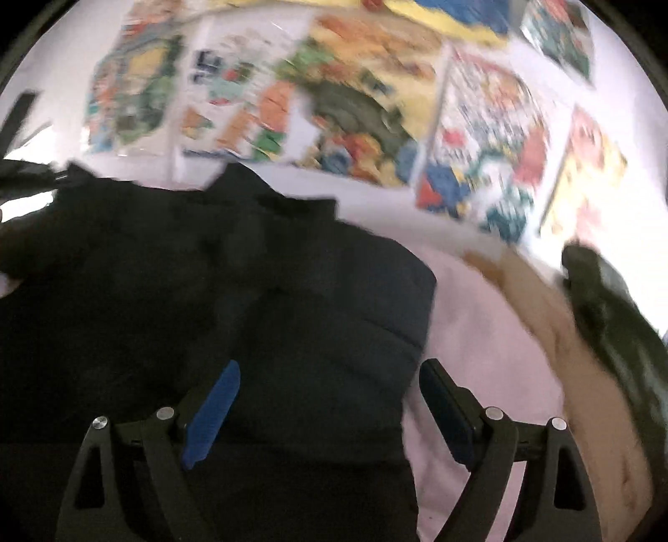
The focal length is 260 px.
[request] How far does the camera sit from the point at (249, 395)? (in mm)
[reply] 145
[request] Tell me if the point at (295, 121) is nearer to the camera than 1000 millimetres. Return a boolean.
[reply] True
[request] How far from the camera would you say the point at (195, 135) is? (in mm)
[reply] 463
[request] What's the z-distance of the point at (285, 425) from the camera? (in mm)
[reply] 138
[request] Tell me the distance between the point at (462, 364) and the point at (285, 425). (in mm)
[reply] 148
